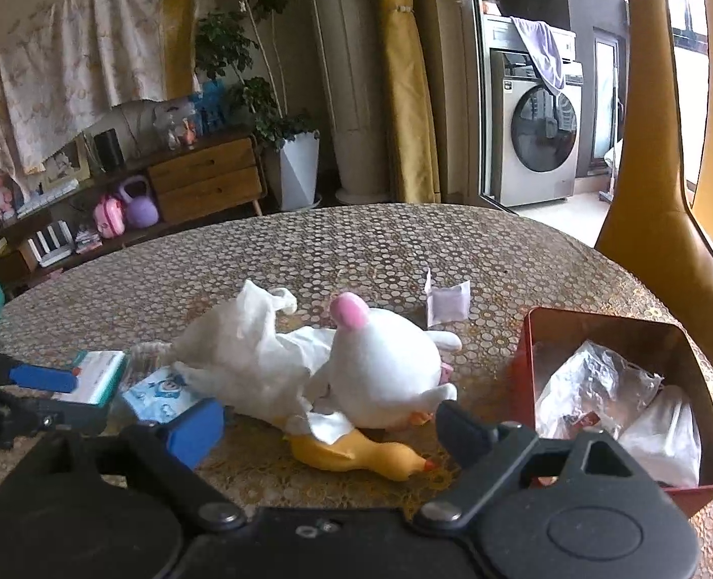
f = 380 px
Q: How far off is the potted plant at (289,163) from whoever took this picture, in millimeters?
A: 1629 mm
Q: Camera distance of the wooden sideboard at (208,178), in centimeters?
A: 154.2 cm
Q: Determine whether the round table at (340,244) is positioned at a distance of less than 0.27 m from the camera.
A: no
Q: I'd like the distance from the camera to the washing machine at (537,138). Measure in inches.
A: 62.0 in
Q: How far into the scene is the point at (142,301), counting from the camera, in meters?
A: 0.498 m
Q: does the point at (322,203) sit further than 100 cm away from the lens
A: yes
